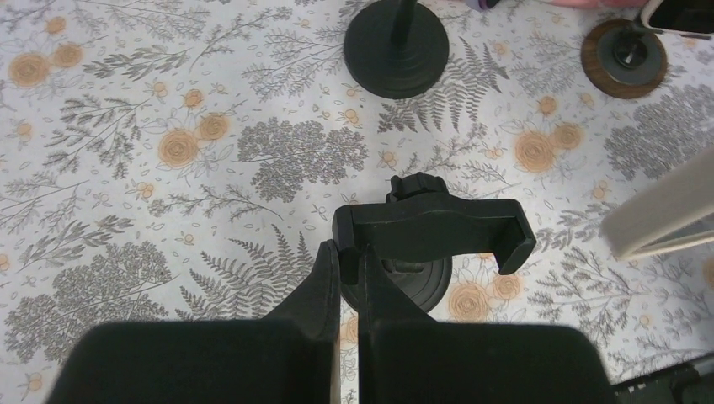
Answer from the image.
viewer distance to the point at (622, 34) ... 0.39 metres
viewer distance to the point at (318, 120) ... 0.37 metres
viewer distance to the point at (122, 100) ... 0.37 metres
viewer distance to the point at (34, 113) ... 0.37 metres
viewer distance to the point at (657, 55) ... 0.39 metres
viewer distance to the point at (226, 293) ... 0.34 metres
